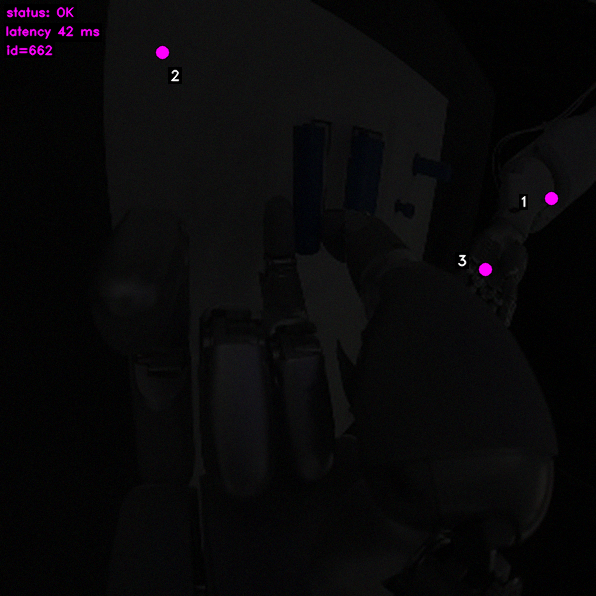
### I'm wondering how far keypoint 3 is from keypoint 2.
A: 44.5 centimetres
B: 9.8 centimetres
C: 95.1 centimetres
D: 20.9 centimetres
A

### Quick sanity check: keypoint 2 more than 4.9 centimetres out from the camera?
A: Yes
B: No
A

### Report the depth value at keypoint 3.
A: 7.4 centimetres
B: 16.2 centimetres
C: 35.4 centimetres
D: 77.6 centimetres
C

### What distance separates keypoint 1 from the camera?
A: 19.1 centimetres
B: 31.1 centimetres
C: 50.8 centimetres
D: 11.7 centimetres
B

